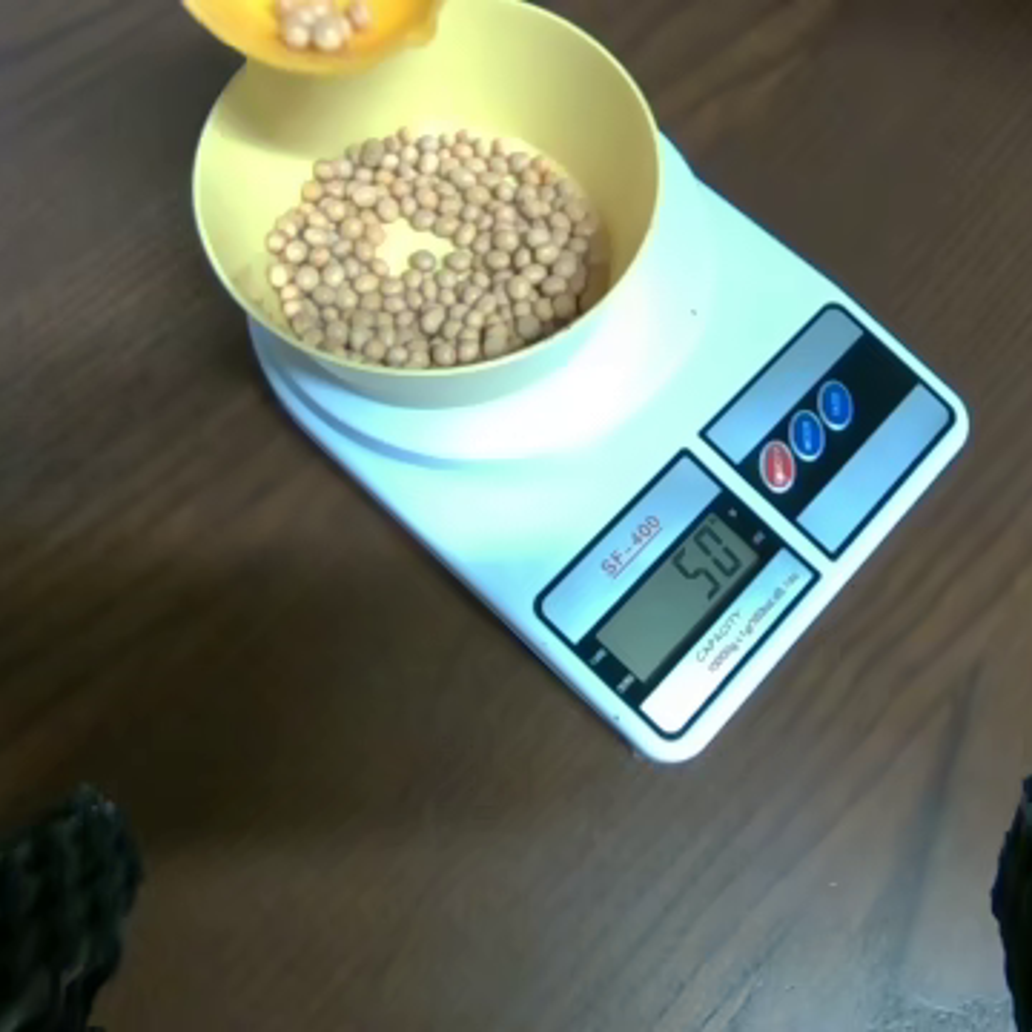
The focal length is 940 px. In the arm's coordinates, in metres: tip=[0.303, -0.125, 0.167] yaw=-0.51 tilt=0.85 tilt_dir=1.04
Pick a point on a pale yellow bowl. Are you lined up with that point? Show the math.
Pale yellow bowl: at (514, 75)
Where the gripper would land if lowered straight down: (551, 879)
Error right in the image ≈ -0.016 m
Error up in the image ≈ 0.221 m
Image right, in the arm's axes = (cos(yaw), sin(yaw)) = (cos(-0.51), sin(-0.51)) = (0.873, -0.488)
Image up, in the arm's axes = (-sin(yaw), cos(yaw)) = (0.488, 0.873)
Move = error right × image right + error up × image up = -0.016 × (0.873, -0.488) + 0.221 × (0.488, 0.873) = (0.094, 0.201) m
New position = tip + move = (0.303, -0.125) + (0.094, 0.201) = (0.397, 0.076) m
Distance to move = √(0.094² + 0.201²) = 0.222 m
Lined up (within 0.02 m)? 0.222 ≥ 0.02, so no
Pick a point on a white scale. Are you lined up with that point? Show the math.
White scale: at (660, 500)
Where the gripper would land if lowered straight down: (551, 879)
Error right in the image ≈ 0.030 m
Error up in the image ≈ 0.104 m
Image right, in the arm's axes = (cos(yaw), sin(yaw)) = (cos(-0.51), sin(-0.51)) = (0.873, -0.488)
Image up, in the arm's axes = (-sin(yaw), cos(yaw)) = (0.488, 0.873)
Move = error right × image right + error up × image up = 0.030 × (0.873, -0.488) + 0.104 × (0.488, 0.873) = (0.077, 0.076) m
New position = tip + move = (0.303, -0.125) + (0.077, 0.076) = (0.380, -0.049) m
Distance to move = √(0.077² + 0.076²) = 0.108 m
Lined up (within 0.02 m)? 0.108 ≥ 0.02, so no
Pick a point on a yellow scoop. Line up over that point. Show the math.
Yellow scoop: at (265, 47)
Where the gripper would land if lowered straight down: (551, 879)
Error right in the image ≈ -0.063 m
Error up in the image ≈ 0.155 m
Image right, in the arm's axes = (cos(yaw), sin(yaw)) = (cos(-0.51), sin(-0.51)) = (0.873, -0.488)
Image up, in the arm's axes = (-sin(yaw), cos(yaw)) = (0.488, 0.873)
Move = error right × image right + error up × image up = -0.063 × (0.873, -0.488) + 0.155 × (0.488, 0.873) = (0.021, 0.166) m
New position = tip + move = (0.303, -0.125) + (0.021, 0.166) = (0.324, 0.041) m
Distance to move = √(0.021² + 0.166²) = 0.167 m
Lined up before the move (within 0.02 m)? 0.167 ≥ 0.02, so no
